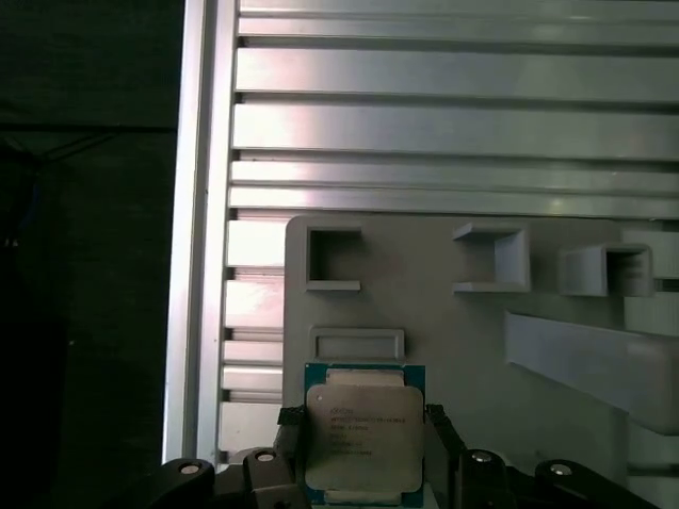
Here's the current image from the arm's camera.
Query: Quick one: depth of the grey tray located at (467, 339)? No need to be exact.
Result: I'd estimate 27 centimeters.
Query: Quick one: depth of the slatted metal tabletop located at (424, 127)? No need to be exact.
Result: I'd estimate 28 centimeters.
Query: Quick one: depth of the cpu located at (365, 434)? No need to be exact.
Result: I'd estimate 15 centimeters.
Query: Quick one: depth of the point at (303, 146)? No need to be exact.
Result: I'd estimate 28 centimeters.
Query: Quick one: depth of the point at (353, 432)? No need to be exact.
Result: I'd estimate 15 centimeters.
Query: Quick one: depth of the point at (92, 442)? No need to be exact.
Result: I'd estimate 109 centimeters.
